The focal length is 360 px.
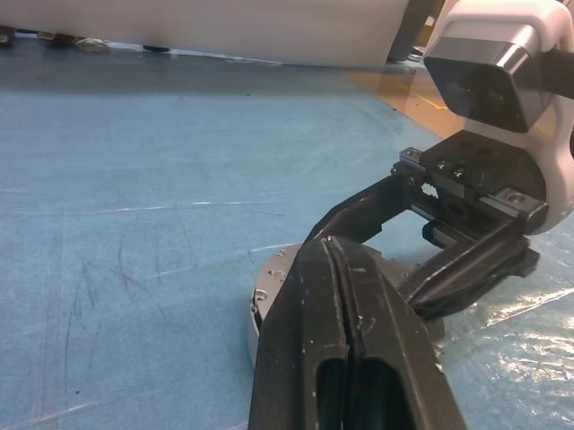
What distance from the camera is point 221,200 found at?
0.952ft

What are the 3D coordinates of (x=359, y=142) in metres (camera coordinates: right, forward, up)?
(0.091, 0.433, 0.093)

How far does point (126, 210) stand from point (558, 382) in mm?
298

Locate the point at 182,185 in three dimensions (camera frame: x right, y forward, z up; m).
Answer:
(-0.086, 0.297, 0.027)

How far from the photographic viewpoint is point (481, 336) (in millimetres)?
217

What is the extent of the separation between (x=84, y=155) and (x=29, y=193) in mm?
65

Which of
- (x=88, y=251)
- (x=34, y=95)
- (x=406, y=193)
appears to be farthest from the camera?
(x=34, y=95)

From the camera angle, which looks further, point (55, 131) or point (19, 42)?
point (19, 42)

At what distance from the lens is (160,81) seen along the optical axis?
0.490m

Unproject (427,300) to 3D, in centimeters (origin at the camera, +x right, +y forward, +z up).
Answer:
(5.1, 12.5, -3.0)

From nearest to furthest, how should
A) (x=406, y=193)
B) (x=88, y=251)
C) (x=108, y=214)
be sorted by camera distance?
1. (x=406, y=193)
2. (x=88, y=251)
3. (x=108, y=214)

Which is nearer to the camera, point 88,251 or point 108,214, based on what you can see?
point 88,251

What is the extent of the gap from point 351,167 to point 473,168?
219 millimetres

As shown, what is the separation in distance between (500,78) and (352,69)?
2.261 ft

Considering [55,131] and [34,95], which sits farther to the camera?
[34,95]

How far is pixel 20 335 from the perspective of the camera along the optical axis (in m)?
0.171

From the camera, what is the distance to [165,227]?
252 millimetres

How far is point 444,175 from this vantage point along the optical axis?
0.539 feet

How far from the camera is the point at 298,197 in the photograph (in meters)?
0.312

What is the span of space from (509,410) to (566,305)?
0.396ft

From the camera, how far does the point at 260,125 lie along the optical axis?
424 millimetres

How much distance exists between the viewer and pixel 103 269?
212mm

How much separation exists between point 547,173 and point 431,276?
0.252 feet
